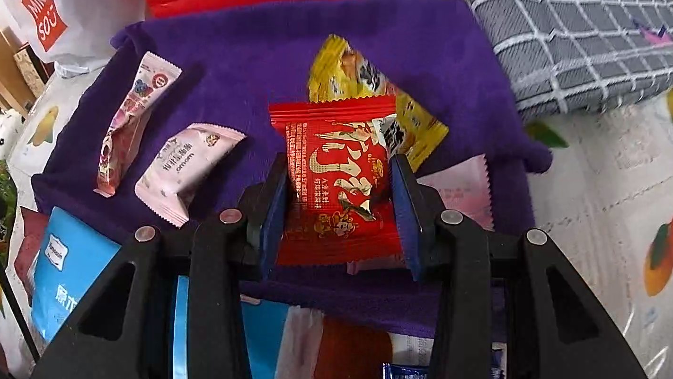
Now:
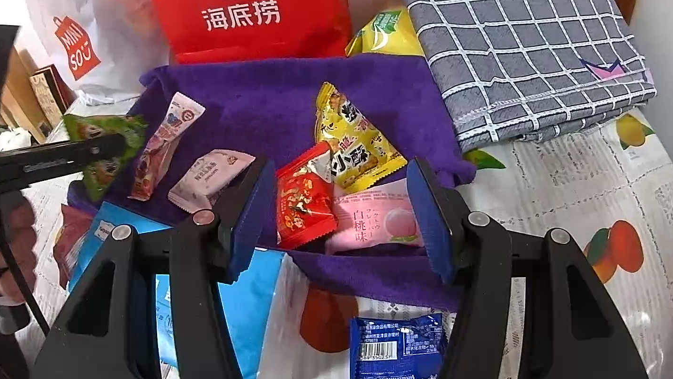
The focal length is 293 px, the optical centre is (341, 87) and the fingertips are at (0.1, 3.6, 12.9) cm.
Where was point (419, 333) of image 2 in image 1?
out of view
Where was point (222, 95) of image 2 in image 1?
[206, 53]
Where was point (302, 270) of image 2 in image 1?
[314, 308]
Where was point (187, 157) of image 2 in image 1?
[161, 136]
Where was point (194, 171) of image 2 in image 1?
[163, 157]
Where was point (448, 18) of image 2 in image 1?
out of view
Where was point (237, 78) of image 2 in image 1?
[222, 29]
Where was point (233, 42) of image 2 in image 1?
out of view
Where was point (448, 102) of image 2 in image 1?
[503, 58]
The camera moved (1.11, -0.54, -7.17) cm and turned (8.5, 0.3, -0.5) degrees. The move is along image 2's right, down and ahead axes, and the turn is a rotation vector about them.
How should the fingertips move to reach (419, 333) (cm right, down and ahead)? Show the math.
Same point in image 1: out of view, so can't triangulate
Depth ≈ 11.7 cm
Right of the camera ≈ 4.4 cm
Down from the camera ≈ 13.9 cm
From the fingertips = (right, down, depth) − fingertips = (4.4, 13.9, 11.7) − (0.1, 3.6, 12.9) = (4.3, 10.3, -1.2) cm
Is that point where the fingertips would close? no
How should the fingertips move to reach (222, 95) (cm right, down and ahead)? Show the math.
Same point in image 1: (206, 53)
Lens distortion: too large to triangulate
Depth ≈ 32.8 cm
Right of the camera ≈ -14.1 cm
Down from the camera ≈ 1.0 cm
From the fingertips = (right, down, depth) − fingertips = (-14.1, 1.0, 32.8) − (0.1, 3.6, 12.9) = (-14.2, -2.6, 19.9) cm
Is that point where the fingertips would close? no
